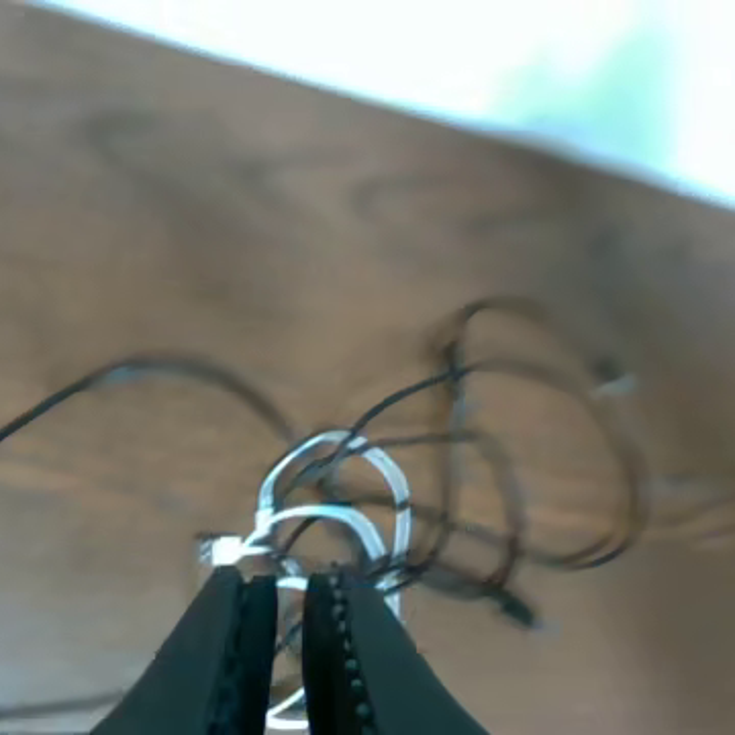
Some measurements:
1. Gripper needs to go left or right to reach the white coil at x=335, y=480?
Right, I think.
2. Estimate how far from the lens the white coil at x=335, y=480 is.
Close to 44.8 cm.
